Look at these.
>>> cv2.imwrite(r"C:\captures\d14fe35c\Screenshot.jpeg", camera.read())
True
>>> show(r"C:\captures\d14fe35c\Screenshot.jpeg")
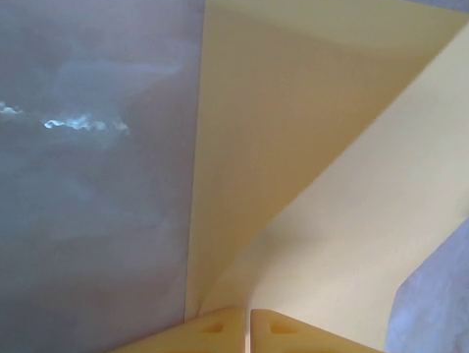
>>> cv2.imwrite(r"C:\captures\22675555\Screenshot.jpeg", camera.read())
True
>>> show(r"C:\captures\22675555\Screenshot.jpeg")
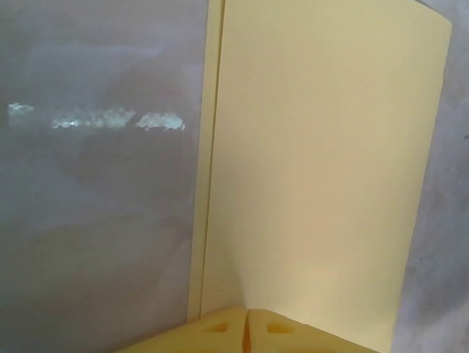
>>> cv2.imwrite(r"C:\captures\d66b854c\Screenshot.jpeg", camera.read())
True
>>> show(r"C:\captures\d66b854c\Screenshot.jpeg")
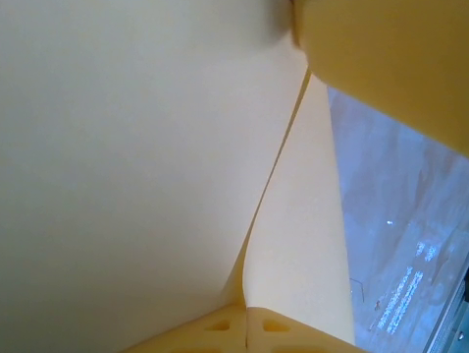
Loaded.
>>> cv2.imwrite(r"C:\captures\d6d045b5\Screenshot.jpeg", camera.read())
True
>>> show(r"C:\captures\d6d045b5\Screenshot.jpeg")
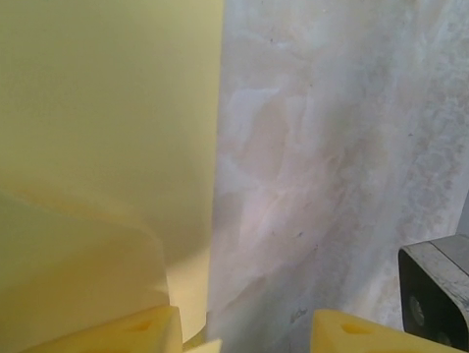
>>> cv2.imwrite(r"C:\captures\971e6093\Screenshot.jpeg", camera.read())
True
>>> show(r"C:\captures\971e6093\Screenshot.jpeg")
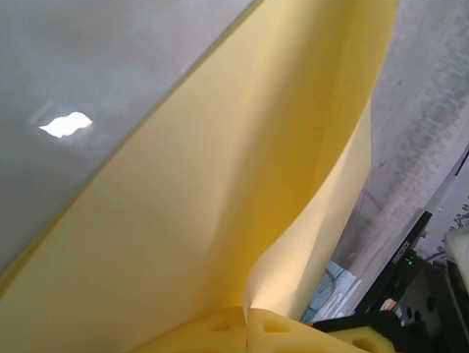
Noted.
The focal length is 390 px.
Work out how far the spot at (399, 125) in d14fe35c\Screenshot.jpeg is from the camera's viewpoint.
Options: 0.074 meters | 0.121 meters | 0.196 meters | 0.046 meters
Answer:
0.121 meters
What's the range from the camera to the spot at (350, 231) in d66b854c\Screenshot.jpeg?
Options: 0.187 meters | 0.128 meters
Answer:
0.128 meters
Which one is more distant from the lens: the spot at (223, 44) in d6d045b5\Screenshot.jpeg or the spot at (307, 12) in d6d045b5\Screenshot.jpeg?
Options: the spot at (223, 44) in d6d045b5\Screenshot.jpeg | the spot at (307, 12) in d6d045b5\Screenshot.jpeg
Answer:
the spot at (307, 12) in d6d045b5\Screenshot.jpeg
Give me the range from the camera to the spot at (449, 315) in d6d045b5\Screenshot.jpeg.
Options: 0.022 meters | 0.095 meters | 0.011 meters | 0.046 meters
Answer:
0.095 meters
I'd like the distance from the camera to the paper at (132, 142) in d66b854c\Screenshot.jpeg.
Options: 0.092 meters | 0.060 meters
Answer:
0.060 meters
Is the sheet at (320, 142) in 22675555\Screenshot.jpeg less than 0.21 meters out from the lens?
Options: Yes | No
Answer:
Yes
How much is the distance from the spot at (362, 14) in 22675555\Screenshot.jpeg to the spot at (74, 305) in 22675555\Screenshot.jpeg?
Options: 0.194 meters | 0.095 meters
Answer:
0.095 meters
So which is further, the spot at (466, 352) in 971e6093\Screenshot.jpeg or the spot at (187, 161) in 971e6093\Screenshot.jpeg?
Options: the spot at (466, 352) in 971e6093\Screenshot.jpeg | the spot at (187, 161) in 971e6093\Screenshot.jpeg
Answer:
the spot at (466, 352) in 971e6093\Screenshot.jpeg
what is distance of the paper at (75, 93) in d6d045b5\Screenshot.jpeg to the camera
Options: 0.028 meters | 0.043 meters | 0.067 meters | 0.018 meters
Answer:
0.067 meters
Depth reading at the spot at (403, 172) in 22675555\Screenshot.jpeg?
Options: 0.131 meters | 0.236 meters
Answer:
0.131 meters
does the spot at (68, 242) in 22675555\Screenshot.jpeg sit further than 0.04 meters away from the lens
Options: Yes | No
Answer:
Yes
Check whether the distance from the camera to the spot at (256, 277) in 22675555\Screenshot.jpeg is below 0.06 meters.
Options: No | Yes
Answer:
No
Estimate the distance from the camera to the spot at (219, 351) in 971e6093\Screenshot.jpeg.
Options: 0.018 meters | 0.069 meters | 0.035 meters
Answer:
0.069 meters
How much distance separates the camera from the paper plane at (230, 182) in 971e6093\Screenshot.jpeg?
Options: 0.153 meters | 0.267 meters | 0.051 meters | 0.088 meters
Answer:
0.088 meters
